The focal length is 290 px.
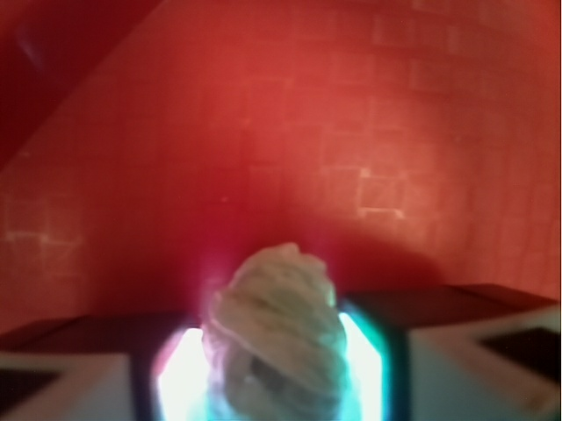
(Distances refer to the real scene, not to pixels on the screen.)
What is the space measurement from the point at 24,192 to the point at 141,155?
2.2cm

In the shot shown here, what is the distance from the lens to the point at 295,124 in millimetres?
49

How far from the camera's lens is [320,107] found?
49mm

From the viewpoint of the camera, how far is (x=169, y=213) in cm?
5.0

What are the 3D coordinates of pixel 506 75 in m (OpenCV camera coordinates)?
(0.046, -0.026, 0.050)

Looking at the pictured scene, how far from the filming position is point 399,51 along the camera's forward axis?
0.048 m

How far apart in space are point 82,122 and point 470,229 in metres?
0.073

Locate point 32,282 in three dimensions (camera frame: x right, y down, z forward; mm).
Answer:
(-44, 13, 51)

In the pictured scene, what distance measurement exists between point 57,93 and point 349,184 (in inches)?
2.06

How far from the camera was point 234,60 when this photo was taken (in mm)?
47

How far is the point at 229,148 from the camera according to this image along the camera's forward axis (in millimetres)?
49

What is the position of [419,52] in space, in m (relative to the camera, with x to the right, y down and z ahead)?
(0.027, -0.029, 0.049)

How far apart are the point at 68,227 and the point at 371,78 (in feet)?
0.194

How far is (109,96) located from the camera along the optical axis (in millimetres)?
46

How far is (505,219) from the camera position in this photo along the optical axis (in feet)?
0.180

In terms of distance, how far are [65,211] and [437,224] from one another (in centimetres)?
6.8

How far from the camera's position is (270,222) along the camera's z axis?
0.052 metres
